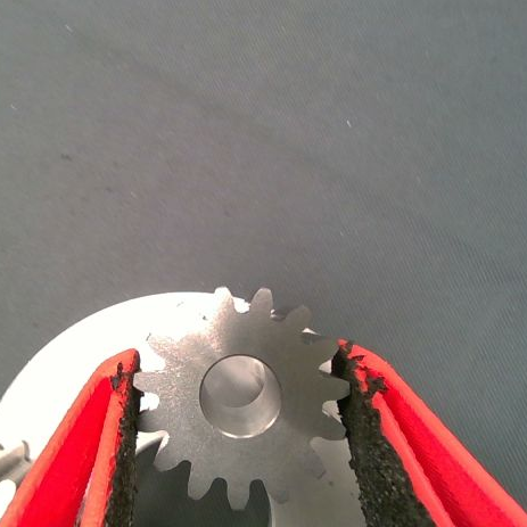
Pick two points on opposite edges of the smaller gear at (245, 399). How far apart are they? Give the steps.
Actual size ≈ 3.9 cm
Endpoints: (155, 465), (328, 339)
Apparent size = √((328 - 155)² + (465 - 339)²) = 214 px
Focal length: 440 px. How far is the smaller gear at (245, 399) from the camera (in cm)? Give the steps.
Depth = focal length · actual size / apparent size = 440 · 3.9 / 214 = 8.0 cm
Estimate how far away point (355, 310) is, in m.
0.145
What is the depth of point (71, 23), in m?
0.166
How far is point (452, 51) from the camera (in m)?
0.161
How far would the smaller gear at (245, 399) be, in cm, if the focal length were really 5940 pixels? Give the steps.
Depth = focal length · actual size / apparent size = 5940 · 3.9 / 214 = 108.3 cm
